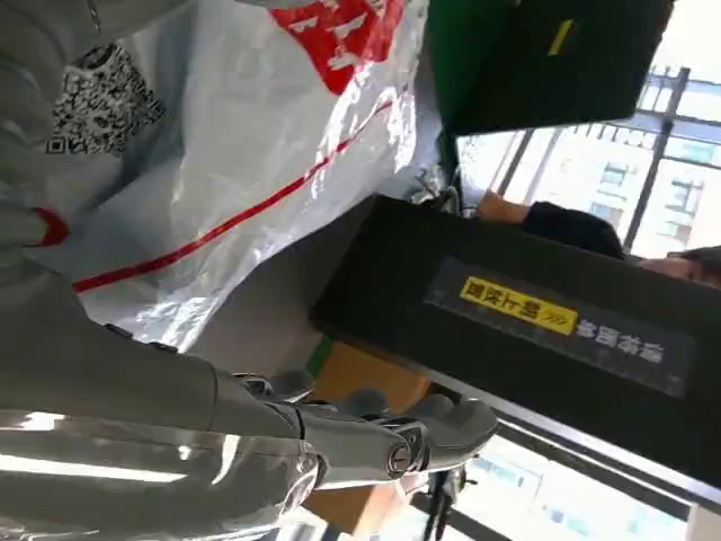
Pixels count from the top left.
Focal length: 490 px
**Question:** Where in the image can you see any parcel?
**Answer:** (x=265, y=148)

